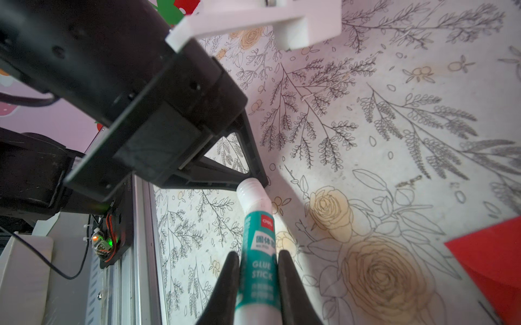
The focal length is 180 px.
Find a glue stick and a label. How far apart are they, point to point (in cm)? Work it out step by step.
Glue stick: pixel (257, 307), depth: about 6.3 cm
Label: pixel (259, 281), depth: about 7.1 cm
Difference in the image plane: about 0.4 cm
Depth difference = 7.1 - 6.3 = 0.8 cm
Total distance = sqrt(difference in the image plane^2 + depth difference^2) = sqrt(0.4^2 + 0.8^2) = 0.9 cm
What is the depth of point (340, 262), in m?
0.108
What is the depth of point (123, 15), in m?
0.067
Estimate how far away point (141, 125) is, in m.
0.067
